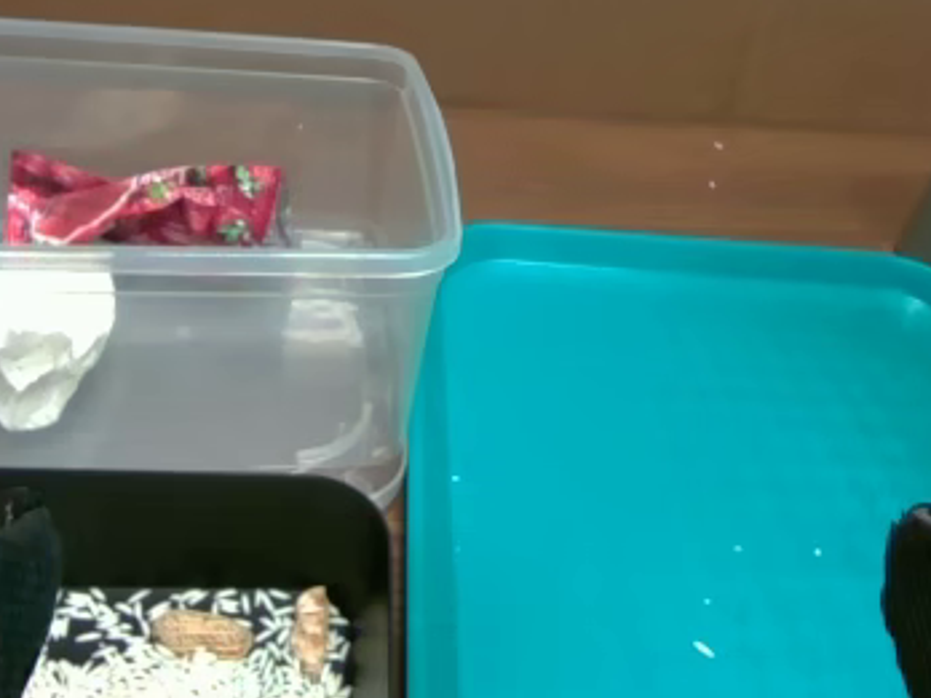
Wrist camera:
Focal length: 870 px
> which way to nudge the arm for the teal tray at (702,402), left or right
right
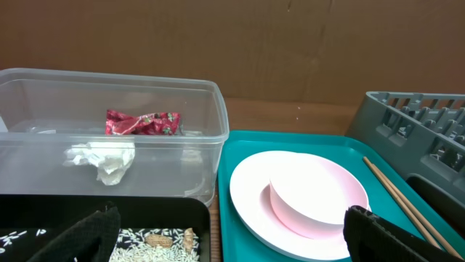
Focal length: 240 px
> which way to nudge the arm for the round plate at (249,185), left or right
right
